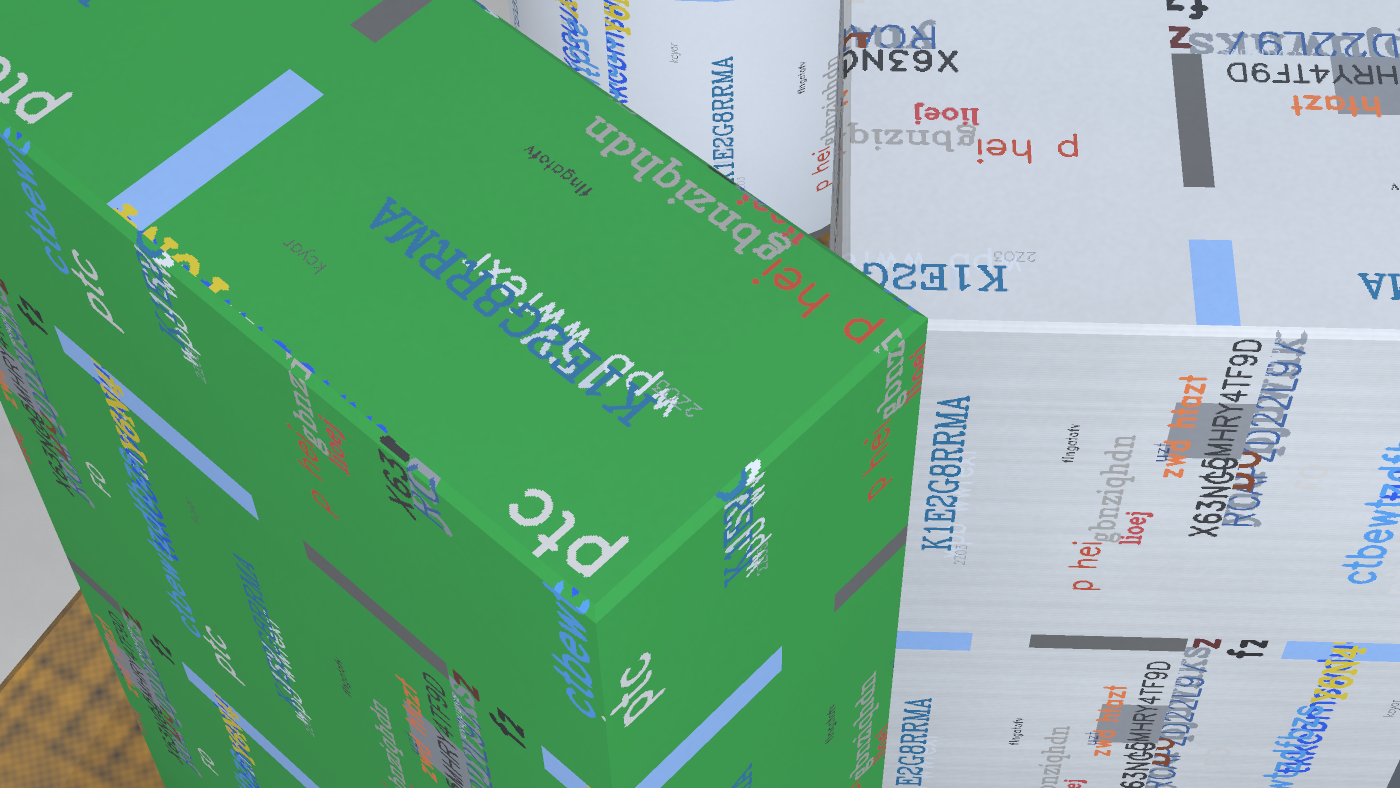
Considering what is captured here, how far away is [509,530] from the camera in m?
0.184

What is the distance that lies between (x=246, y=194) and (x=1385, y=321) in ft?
0.370

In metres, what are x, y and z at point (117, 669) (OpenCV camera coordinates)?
(-0.074, 0.035, 0.317)

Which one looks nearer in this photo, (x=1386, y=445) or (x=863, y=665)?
(x=863, y=665)

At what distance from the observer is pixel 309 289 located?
0.647 ft

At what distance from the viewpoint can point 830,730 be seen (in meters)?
0.238

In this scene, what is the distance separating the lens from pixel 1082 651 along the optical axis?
29.8 cm

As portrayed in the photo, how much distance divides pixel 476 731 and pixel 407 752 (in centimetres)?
2.4

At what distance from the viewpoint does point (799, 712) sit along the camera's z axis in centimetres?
22.7

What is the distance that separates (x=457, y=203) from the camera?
0.202m

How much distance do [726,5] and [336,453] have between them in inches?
6.82

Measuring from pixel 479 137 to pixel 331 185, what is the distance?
0.042 feet

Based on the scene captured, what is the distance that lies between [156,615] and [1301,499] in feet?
0.417

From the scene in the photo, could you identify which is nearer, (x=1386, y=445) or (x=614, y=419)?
(x=614, y=419)

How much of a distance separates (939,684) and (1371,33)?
94mm

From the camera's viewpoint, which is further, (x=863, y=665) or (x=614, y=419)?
(x=863, y=665)

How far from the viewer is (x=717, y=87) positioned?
0.371m

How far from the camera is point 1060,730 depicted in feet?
1.032

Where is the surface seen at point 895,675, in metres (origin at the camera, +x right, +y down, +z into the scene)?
(0.024, 0.034, 0.305)

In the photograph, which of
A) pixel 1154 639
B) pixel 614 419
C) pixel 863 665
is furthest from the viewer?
pixel 1154 639

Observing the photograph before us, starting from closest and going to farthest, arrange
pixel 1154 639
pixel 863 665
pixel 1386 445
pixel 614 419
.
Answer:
pixel 614 419 < pixel 863 665 < pixel 1386 445 < pixel 1154 639

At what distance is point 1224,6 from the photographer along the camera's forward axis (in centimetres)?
27.0

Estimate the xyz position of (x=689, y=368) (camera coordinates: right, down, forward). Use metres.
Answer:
(-0.001, -0.002, 0.192)
